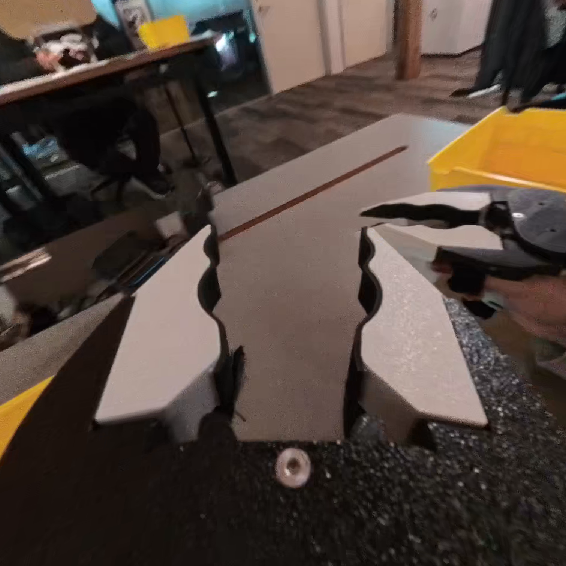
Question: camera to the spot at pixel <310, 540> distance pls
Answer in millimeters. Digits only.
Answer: 45

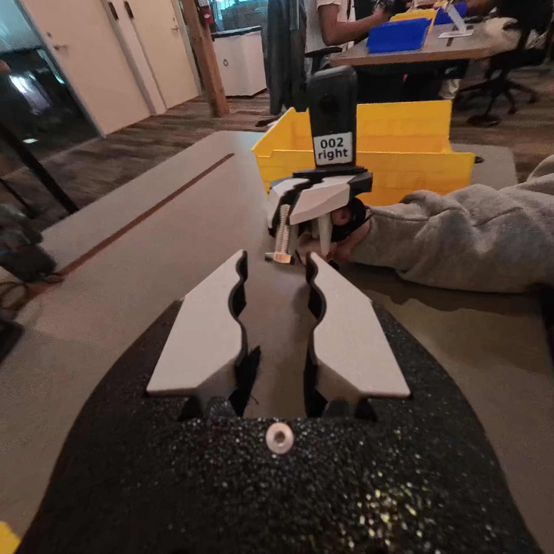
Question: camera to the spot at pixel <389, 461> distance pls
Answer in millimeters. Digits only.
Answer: 46

